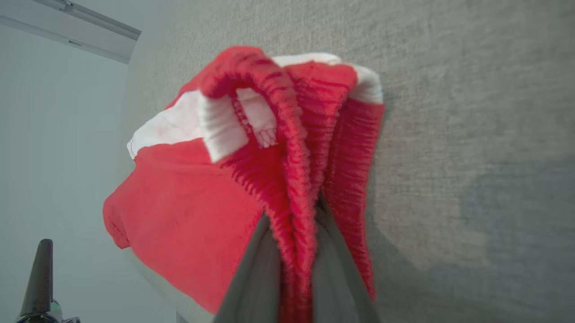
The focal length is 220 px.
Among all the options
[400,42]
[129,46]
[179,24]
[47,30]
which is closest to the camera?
[400,42]

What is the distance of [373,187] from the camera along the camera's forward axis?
87mm

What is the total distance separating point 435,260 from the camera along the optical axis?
0.240 ft

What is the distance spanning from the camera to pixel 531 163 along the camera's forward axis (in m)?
0.060

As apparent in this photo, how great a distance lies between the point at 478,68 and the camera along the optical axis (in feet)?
0.227

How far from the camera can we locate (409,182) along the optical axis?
3.13 inches

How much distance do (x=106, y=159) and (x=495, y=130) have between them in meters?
0.974

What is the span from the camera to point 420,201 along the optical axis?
0.252 feet

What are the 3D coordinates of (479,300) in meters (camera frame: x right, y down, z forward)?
(0.060, 0.044, 0.065)

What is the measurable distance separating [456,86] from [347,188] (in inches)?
2.03

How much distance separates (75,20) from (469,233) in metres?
1.140

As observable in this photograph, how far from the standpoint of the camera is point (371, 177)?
0.088m

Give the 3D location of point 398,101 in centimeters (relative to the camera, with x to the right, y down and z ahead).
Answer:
(4.3, -2.3, 8.4)

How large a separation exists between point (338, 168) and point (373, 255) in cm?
3.7

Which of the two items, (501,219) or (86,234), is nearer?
(501,219)

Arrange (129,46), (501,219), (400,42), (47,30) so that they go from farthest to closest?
(129,46) > (47,30) > (400,42) > (501,219)

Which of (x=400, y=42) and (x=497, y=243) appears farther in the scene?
(x=400, y=42)

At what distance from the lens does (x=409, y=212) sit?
79 mm

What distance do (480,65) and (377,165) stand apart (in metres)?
0.046

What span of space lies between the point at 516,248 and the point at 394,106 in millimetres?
58

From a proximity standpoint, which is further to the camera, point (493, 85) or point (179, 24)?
point (179, 24)

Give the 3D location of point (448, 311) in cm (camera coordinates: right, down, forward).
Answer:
(5.4, 5.0, 7.0)

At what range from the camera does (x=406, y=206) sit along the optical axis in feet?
0.261
